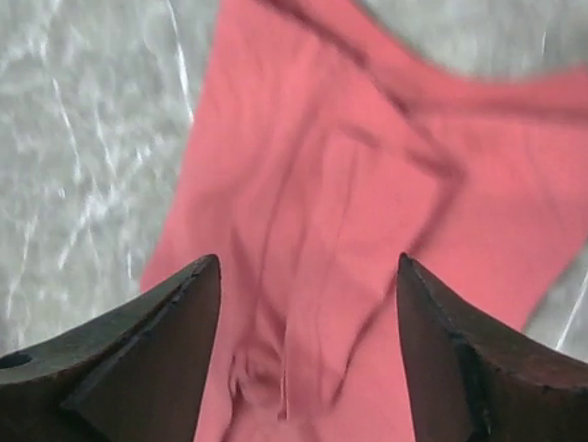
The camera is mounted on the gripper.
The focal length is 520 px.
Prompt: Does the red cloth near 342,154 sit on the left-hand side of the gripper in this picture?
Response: Nope

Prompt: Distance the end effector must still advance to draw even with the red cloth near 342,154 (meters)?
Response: Approximately 0.136 m

